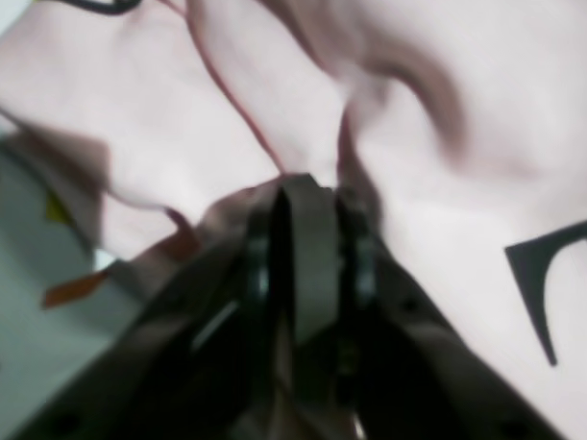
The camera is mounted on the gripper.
Point x=0, y=311 has a depth from the camera of 10.2 cm.
The real-world distance between point x=123, y=75 and point x=133, y=70 is approximately 0.2 cm.
Measured in 3D, the distance from point x=482, y=389 to point x=0, y=311 is 9.0 cm.
Measured from the camera, point x=133, y=70 is 11.0 cm away.
Comparing point x=105, y=305 and point x=482, y=389, the more distant object is point x=105, y=305.
